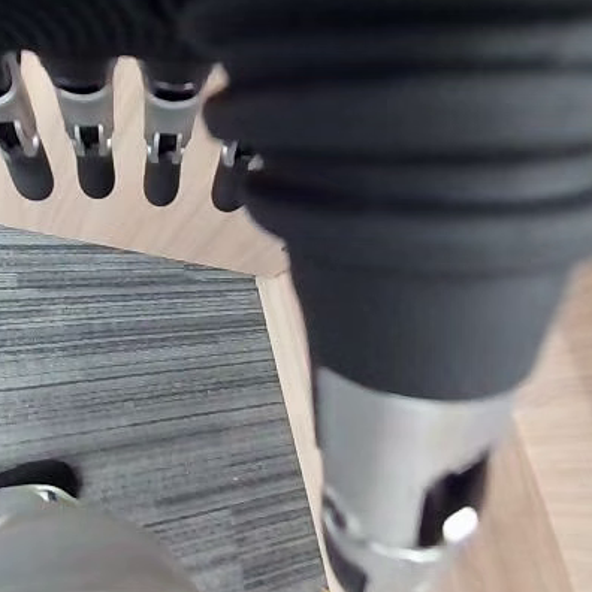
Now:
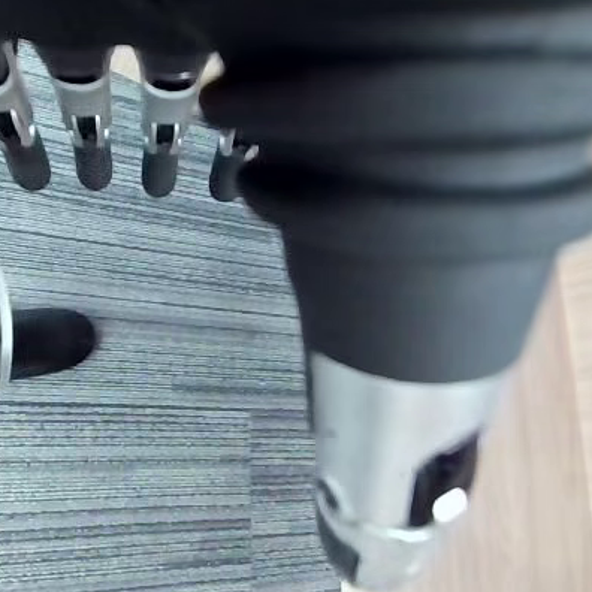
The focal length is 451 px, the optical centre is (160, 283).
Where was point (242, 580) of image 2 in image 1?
out of view
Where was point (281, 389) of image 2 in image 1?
[253, 478]
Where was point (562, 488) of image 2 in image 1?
[519, 513]
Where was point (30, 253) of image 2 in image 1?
[5, 410]
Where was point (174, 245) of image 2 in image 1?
[133, 369]
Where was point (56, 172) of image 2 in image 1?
[16, 329]
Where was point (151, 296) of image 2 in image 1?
[121, 422]
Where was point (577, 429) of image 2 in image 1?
[522, 455]
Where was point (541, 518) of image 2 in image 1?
[506, 547]
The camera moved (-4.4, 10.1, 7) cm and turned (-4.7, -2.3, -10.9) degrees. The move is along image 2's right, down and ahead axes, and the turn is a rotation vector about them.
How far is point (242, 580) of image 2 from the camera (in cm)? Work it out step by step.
Same point in image 1: out of view, so can't triangulate
Estimated depth: about 48.0 cm
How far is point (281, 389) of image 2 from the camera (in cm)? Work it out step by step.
Same point in image 1: (253, 478)
Lens distortion: small
With the camera's turn undone = (253, 478) rotated by (4.7, 2.3, 10.9) degrees = (234, 452)
Disparity in y = 452 - 389 = 63 px
Pixels from centre = 452 - 283 = 169 px
Depth = (focal length * move down - pixels from centre * move ahead) / disparity = (451 * 10.1 - 169 * 7) / 63 = (4555.1 - 1183) / 63 = 3372.1 / 63 = 53.5 cm
